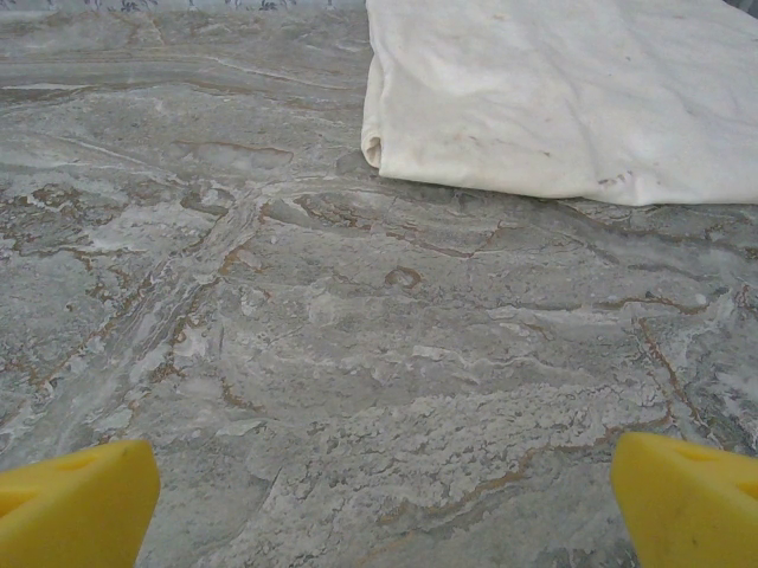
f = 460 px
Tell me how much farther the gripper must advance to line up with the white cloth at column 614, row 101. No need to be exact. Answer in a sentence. In the pointing direction, the distance still to close between the jaws and the white cloth is 20 centimetres.
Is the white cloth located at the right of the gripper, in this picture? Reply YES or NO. YES
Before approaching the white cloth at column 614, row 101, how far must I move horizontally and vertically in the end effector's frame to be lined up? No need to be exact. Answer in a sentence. The in-plane displacement from the gripper axis to the white cloth at column 614, row 101 amounts to 13 centimetres to the right and 6 centimetres up.
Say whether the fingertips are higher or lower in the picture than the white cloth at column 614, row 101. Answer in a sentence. In the picture, the fingertips appear lower than the white cloth at column 614, row 101.
